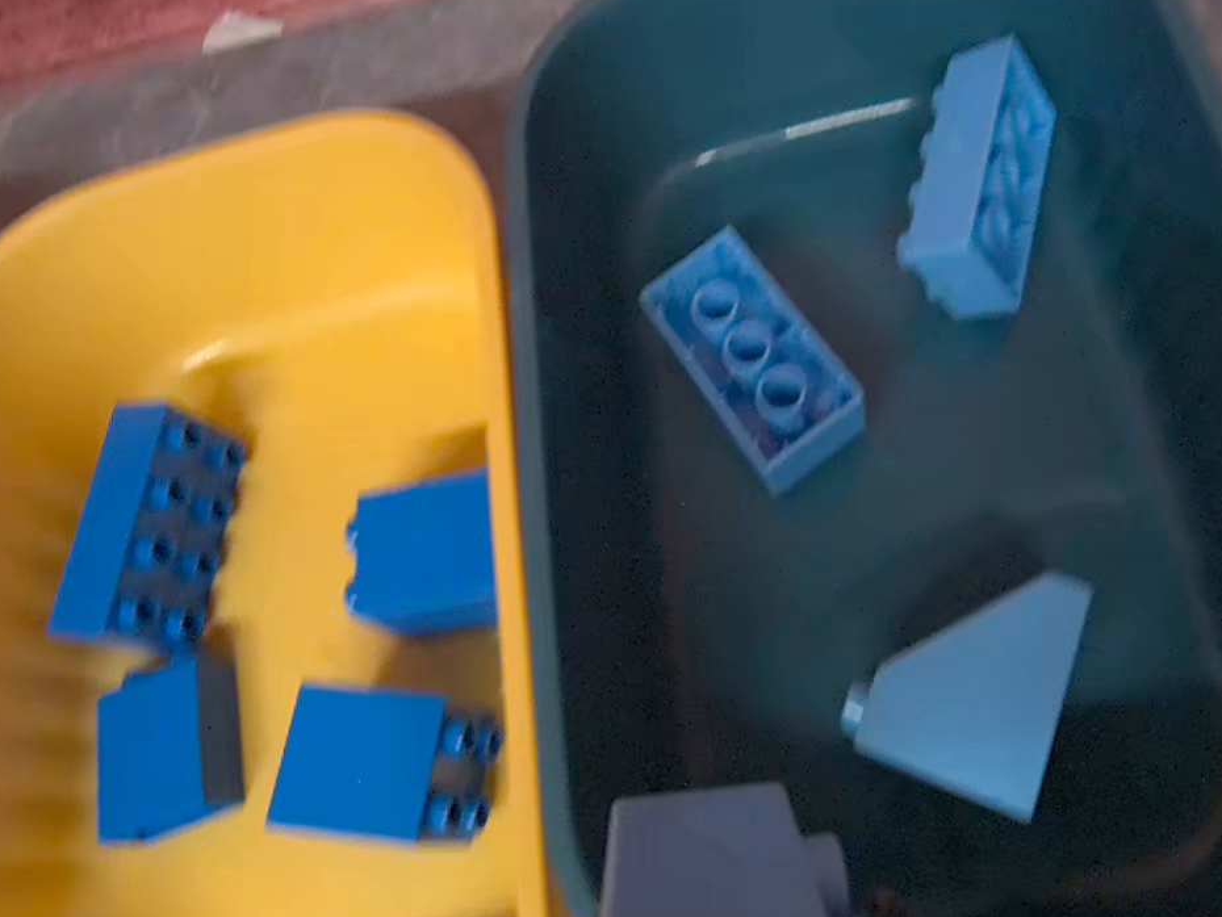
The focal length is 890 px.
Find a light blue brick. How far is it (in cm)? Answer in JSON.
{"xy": [769, 376], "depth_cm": 23.4}
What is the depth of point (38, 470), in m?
0.255
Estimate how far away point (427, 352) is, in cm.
28.2
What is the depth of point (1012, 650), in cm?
19.2
